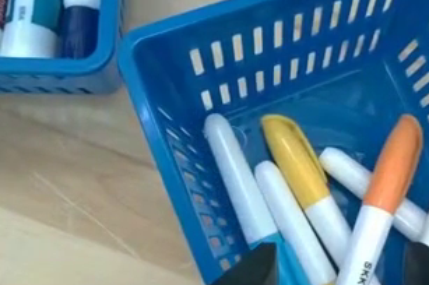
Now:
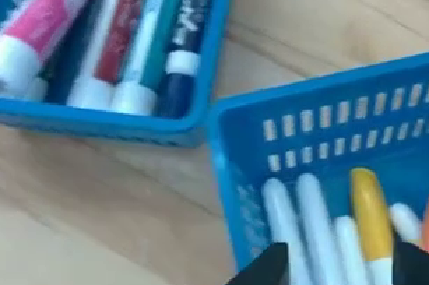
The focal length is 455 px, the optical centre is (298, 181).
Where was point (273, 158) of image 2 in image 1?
[205, 95]
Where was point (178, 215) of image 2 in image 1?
[105, 171]
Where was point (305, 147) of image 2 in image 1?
[239, 78]
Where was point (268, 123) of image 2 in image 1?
[195, 54]
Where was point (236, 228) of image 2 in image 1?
[172, 177]
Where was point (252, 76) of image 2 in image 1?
[166, 3]
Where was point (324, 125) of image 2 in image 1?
[258, 50]
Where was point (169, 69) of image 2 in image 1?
[67, 1]
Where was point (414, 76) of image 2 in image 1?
out of view
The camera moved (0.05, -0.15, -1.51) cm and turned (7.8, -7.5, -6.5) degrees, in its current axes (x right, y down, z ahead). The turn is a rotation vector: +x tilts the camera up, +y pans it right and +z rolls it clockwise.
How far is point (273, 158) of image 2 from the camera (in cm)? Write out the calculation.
Same point in image 1: (205, 95)
Lens distortion: small
Corrected for the turn = (205, 95) rotated by (-7.8, 7.5, 6.5) degrees = (273, 152)
Parallax in y = 152 - 158 = -6 px, too small to triangulate
Estimated depth ≈ 18.4 cm
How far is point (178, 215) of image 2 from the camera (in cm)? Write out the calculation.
Same point in image 1: (105, 171)
Lens distortion: small
Corrected for the turn = (105, 171) rotated by (-7.8, 7.5, 6.5) degrees = (170, 215)
Parallax in x = 170 - 178 = -8 px, too small to triangulate
Estimated depth ≈ 19.8 cm
